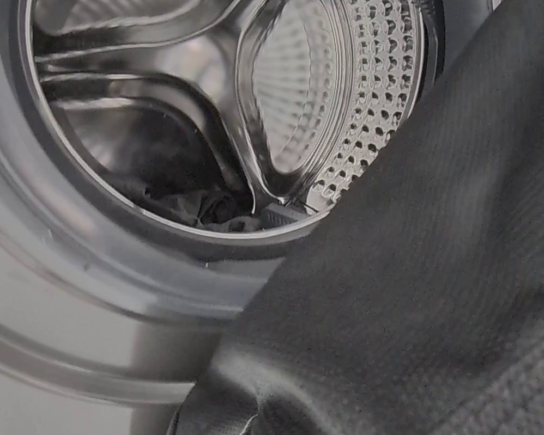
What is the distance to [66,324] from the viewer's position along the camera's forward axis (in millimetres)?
103

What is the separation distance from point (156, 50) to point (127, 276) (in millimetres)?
313

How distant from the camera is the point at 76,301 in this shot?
0.10 metres

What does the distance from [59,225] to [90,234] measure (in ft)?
0.04

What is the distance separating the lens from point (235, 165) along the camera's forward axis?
0.42 metres

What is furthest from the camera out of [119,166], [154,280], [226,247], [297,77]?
[297,77]

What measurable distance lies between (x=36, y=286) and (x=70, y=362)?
0.04m

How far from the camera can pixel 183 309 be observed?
126mm

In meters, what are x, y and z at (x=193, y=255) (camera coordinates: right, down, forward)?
(-0.052, 0.024, 0.182)

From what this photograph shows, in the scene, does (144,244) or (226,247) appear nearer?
(144,244)

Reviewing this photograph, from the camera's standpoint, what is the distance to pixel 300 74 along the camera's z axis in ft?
1.42

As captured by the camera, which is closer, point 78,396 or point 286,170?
point 78,396

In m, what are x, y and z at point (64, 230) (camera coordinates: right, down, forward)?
(-0.078, 0.002, 0.092)

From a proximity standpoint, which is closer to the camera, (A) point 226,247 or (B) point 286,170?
(A) point 226,247

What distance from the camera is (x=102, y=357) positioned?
0.377 ft

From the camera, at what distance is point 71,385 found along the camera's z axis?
0.346ft

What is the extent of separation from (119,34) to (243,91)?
0.576 feet

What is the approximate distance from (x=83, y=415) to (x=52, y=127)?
157mm

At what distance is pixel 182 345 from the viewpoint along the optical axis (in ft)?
0.45

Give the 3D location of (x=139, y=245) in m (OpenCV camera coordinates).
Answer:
(-0.056, 0.011, 0.114)

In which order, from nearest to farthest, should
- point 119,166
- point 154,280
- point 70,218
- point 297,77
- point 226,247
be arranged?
point 70,218 → point 154,280 → point 226,247 → point 119,166 → point 297,77

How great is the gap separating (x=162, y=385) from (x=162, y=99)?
0.33 m

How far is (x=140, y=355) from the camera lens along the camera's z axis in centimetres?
12.6
